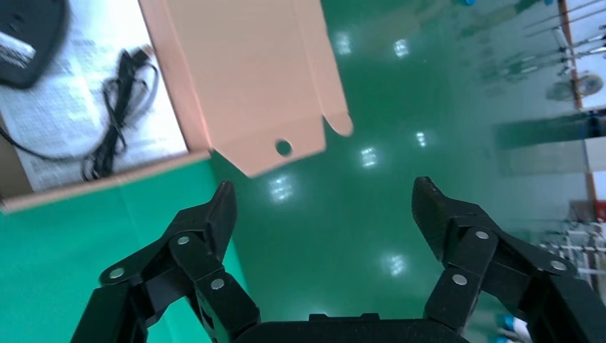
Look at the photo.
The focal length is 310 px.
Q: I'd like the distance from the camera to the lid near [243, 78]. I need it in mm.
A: 367 millimetres.
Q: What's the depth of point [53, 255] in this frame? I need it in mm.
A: 287 millimetres.
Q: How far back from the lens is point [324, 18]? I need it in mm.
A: 485 millimetres.
